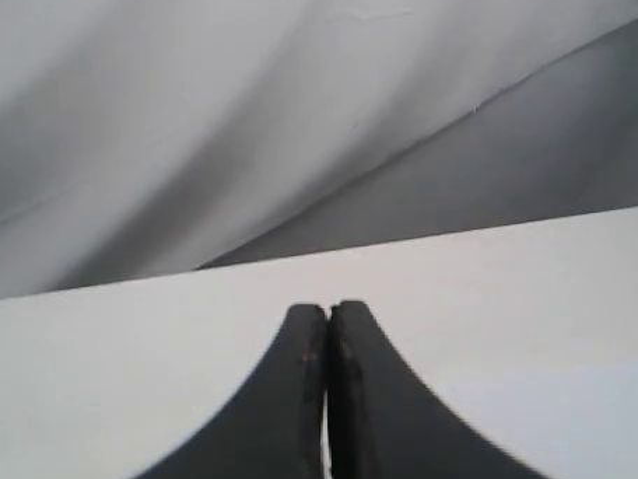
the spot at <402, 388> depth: 8.9 cm.
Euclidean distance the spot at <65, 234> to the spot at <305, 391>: 96.8 cm.
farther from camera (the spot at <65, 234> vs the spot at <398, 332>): The spot at <65, 234>.
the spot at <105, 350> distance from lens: 61.5 cm.
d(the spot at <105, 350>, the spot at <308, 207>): 52.4 cm.
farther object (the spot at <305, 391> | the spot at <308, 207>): The spot at <308, 207>.
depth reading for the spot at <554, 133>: 115.2 cm.
